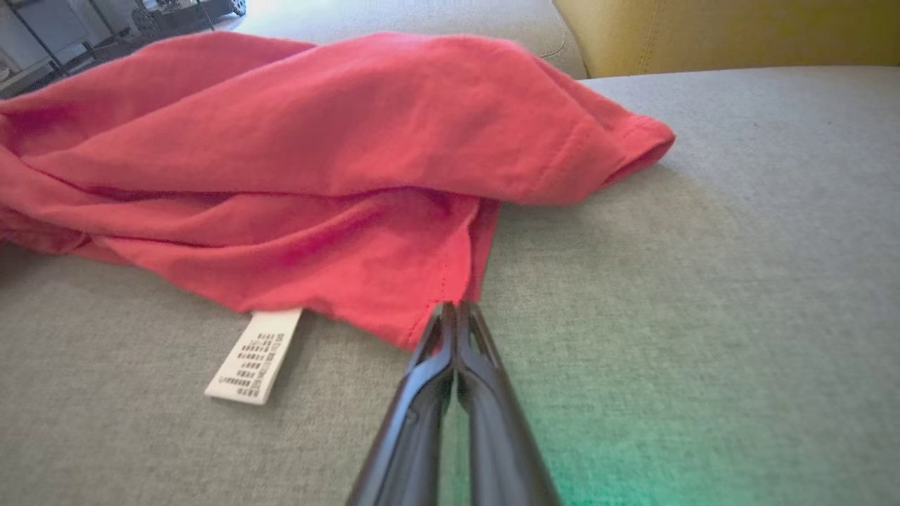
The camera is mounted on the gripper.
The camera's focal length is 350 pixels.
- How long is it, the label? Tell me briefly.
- Maybe 3 cm.
